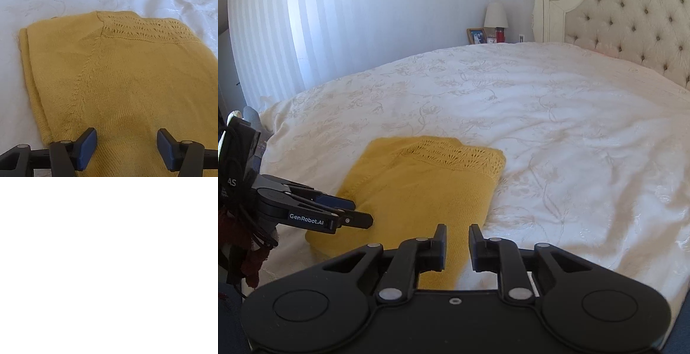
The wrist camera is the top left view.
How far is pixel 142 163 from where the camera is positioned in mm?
144

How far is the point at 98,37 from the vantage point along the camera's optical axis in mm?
216

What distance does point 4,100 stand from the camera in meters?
0.170

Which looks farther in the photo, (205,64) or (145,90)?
(205,64)

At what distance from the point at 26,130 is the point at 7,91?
0.154 feet

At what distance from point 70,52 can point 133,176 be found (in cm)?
13.5

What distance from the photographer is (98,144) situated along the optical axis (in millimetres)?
149

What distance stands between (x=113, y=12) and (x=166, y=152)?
8.29 inches

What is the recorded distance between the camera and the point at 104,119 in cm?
16.2

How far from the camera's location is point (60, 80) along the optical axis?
0.580ft

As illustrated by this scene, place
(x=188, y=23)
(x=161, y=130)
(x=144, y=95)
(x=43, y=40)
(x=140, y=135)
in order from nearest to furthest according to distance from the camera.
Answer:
(x=161, y=130) < (x=140, y=135) < (x=144, y=95) < (x=43, y=40) < (x=188, y=23)

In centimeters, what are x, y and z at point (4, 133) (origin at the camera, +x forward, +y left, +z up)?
(15.2, 9.3, -3.9)

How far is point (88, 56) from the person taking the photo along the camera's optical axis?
0.657ft

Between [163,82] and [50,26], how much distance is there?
14.5cm

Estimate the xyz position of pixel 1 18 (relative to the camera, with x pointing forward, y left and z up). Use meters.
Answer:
(0.243, 0.159, 0.100)

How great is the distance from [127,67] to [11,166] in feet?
0.478

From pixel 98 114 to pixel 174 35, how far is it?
15.8cm

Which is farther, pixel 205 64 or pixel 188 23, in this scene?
pixel 188 23

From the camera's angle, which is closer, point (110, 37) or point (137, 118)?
point (137, 118)

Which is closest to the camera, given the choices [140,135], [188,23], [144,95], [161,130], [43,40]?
[161,130]

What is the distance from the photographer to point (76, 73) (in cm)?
18.5

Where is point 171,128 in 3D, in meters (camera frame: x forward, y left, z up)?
(0.164, -0.055, -0.035)

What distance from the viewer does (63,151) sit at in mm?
97
